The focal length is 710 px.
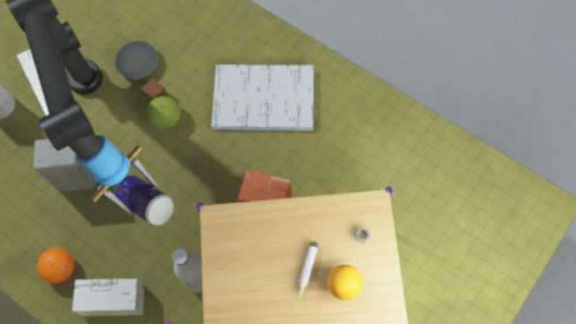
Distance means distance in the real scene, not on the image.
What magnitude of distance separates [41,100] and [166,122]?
1.063ft

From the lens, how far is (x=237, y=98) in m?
1.74

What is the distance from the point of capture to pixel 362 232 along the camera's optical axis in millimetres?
1356

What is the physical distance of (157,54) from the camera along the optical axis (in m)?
1.81

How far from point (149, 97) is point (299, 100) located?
0.36 meters

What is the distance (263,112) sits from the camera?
172.0cm

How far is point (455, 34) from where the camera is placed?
9.352 feet

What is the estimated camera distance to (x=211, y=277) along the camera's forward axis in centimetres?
133.8

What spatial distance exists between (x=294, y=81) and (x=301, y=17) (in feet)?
4.02

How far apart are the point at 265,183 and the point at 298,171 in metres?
0.20

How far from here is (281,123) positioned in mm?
1708

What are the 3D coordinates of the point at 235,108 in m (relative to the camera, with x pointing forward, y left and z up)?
(1.726, 0.128, 0.130)

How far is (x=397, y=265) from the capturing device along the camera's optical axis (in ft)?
4.37

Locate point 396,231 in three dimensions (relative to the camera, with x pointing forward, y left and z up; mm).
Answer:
(1628, -246, -158)

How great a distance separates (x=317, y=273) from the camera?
1333 millimetres

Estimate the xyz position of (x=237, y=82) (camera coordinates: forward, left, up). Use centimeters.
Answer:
(175.0, 12.5, 19.6)
